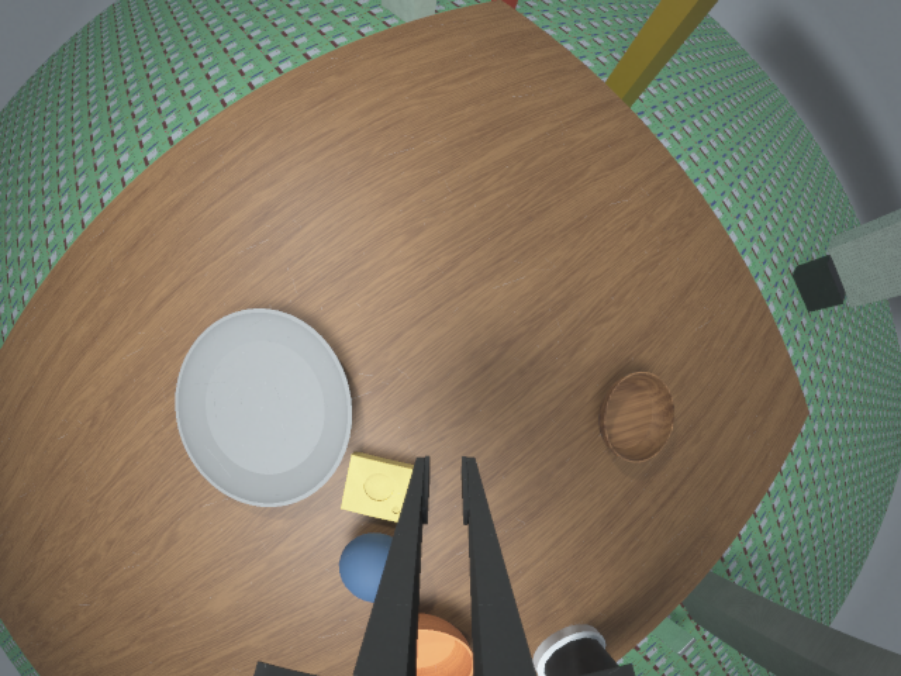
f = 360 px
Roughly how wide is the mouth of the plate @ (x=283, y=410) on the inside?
approx. 17.8 centimeters
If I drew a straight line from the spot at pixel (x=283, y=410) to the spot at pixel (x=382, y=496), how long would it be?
approx. 12.1 centimeters
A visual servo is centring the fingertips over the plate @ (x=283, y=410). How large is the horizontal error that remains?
approx. 15.8 centimeters
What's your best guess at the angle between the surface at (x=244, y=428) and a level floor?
approx. 0 deg
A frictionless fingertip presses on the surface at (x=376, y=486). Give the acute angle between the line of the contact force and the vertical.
approx. 0 deg
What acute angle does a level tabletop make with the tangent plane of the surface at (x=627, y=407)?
approx. 0 deg
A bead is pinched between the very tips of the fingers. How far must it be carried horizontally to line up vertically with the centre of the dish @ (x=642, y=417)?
approx. 21.2 centimeters
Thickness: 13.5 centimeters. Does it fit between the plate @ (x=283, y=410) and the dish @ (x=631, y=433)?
yes
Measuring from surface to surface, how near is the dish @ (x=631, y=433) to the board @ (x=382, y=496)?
approx. 16.9 centimeters
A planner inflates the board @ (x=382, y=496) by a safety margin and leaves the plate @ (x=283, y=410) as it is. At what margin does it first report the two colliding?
approx. 0.6 centimeters
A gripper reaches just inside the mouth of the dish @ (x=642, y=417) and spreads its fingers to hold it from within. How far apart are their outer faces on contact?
approx. 8.9 centimeters
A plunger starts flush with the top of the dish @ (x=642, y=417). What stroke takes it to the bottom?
approx. 2.7 centimeters
